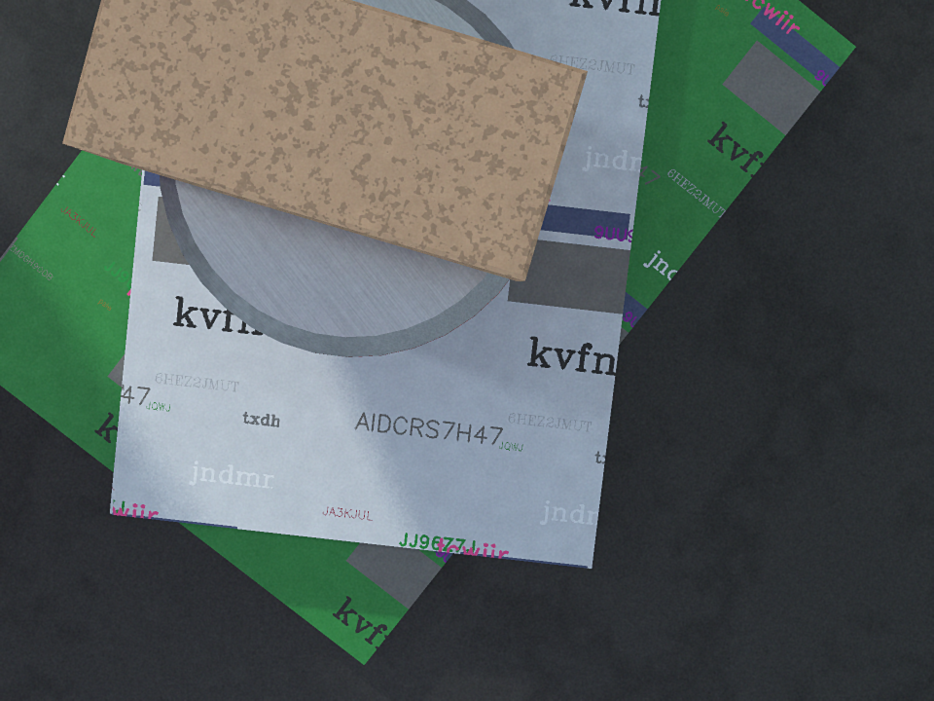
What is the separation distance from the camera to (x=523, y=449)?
0.32m

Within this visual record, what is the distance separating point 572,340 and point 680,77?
84 millimetres

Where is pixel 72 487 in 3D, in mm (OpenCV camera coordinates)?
(-122, 42, 345)

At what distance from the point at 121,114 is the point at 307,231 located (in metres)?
0.04

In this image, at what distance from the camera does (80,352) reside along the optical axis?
0.33 meters

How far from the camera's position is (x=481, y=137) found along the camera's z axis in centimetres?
17.5

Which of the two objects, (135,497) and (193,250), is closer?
(193,250)

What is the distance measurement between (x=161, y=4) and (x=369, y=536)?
0.605 feet

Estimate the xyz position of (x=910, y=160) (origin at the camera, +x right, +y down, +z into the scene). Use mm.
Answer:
(135, -58, 339)

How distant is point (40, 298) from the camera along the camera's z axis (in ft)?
1.09

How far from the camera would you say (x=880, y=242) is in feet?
1.12

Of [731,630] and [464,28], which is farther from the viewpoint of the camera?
[731,630]

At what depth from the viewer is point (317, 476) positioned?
1.054 feet

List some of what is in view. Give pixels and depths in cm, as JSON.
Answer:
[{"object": "box", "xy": [335, 119], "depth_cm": 17.5}]

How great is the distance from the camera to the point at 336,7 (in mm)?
174

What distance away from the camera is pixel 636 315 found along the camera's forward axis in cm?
33.2

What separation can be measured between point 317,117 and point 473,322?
0.487ft

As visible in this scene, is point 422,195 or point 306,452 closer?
point 422,195
